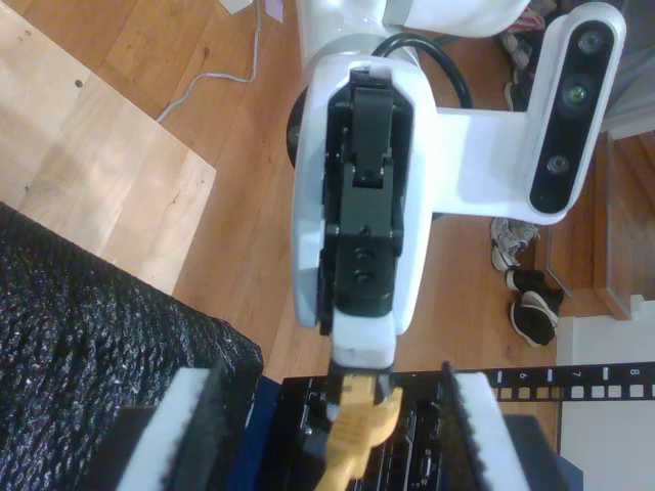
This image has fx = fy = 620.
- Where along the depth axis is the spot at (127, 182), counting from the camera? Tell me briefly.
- Roughly 65.1 centimetres from the viewpoint.
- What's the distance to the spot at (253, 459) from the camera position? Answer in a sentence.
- I'd say 69.5 centimetres.
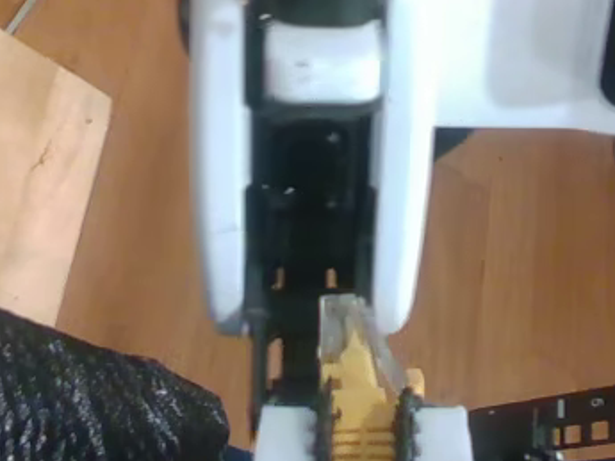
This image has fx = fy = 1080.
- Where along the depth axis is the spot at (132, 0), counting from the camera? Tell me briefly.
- Roughly 186.4 centimetres from the viewpoint.
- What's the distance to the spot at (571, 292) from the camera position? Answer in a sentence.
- I'd say 272.6 centimetres.
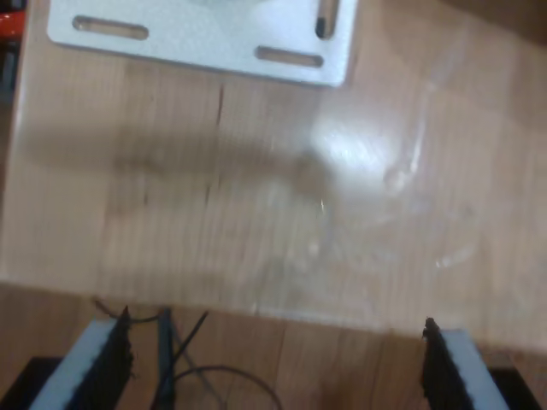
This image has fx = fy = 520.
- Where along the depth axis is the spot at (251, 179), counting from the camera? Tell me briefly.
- Roughly 24.5 centimetres from the viewpoint.
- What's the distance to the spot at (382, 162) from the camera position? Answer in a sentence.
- I'd say 25.1 centimetres.
